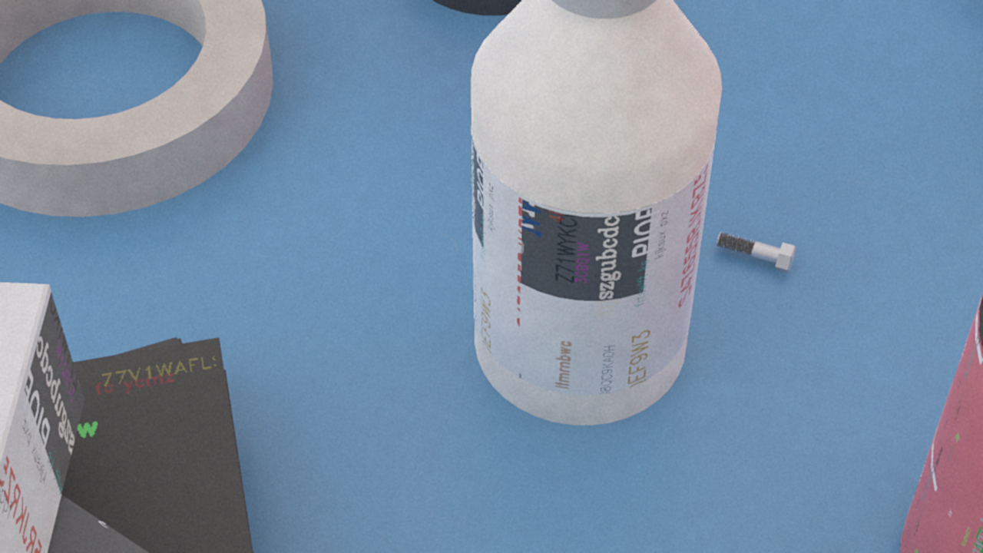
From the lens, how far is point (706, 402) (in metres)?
0.515

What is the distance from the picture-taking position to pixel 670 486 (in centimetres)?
49.7

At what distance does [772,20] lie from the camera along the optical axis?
618 mm

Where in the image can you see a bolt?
[759,250]

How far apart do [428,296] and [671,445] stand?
89mm

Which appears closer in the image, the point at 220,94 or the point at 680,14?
the point at 680,14

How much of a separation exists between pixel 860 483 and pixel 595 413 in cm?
7.7

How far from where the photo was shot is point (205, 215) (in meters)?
0.561

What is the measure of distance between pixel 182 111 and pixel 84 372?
111mm

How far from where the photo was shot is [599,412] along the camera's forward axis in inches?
19.92

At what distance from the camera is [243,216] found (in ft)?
1.840

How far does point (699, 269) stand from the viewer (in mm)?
547

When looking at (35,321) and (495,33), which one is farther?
(495,33)

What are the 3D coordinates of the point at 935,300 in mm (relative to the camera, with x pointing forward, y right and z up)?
(539, 135, -7)

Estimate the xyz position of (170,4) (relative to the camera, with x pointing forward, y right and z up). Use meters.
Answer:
(0.610, -0.110, 0.094)

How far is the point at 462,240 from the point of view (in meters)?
0.555

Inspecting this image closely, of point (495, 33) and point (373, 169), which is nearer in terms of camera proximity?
point (495, 33)

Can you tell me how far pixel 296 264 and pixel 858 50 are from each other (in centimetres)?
20.9
